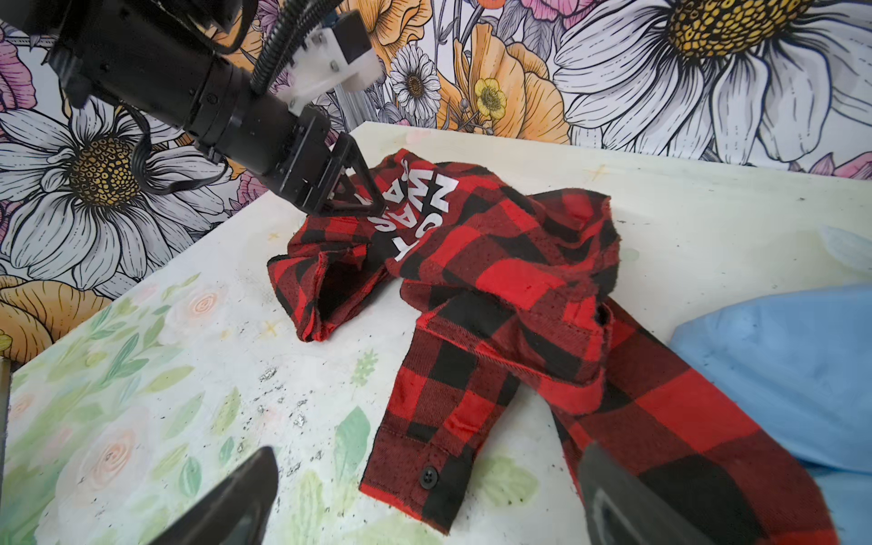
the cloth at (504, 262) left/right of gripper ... Right.
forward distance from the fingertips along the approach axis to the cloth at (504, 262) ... 120 mm.
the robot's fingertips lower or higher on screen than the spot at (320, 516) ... Higher.
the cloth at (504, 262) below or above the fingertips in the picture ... Above.
